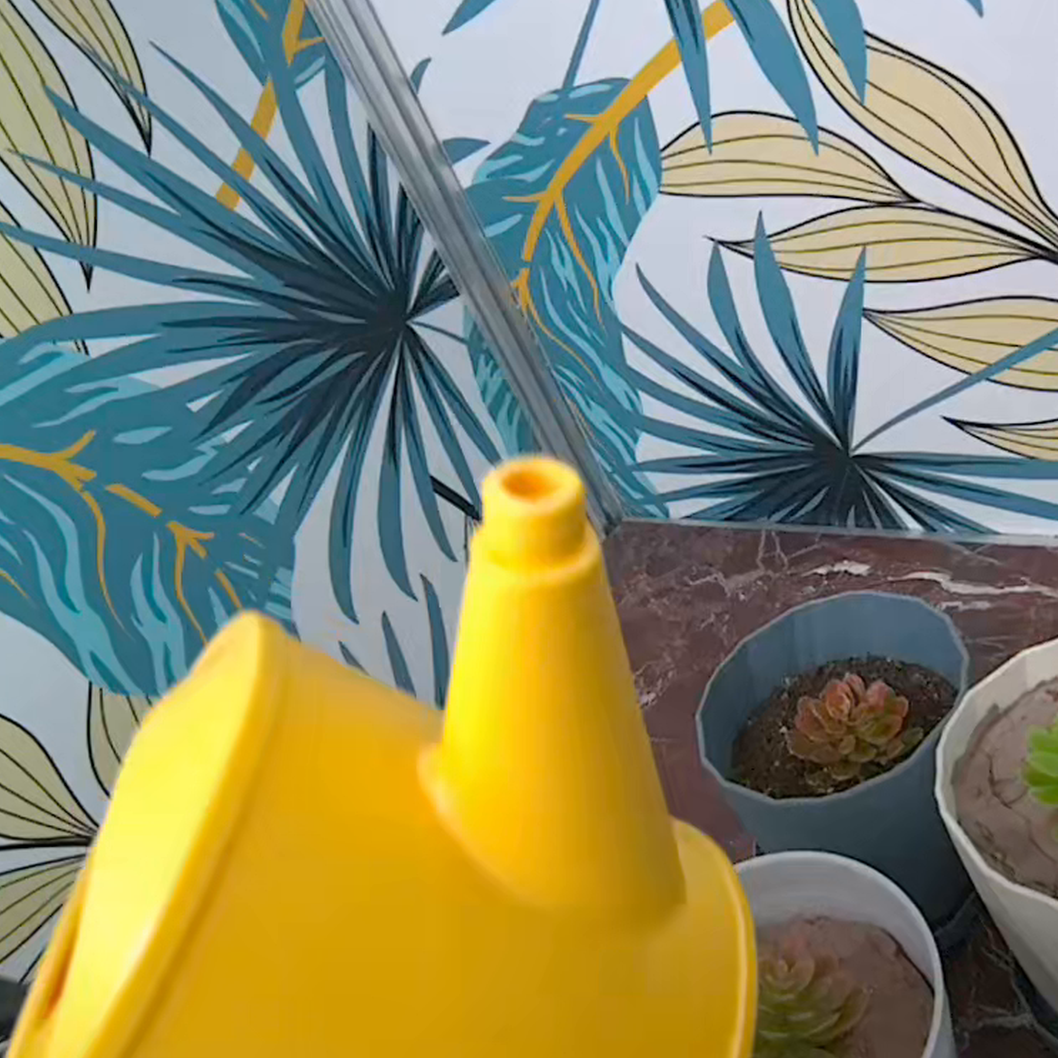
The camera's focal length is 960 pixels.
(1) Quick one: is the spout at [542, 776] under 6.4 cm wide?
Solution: Yes.
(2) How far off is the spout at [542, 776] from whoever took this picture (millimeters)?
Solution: 155 mm.
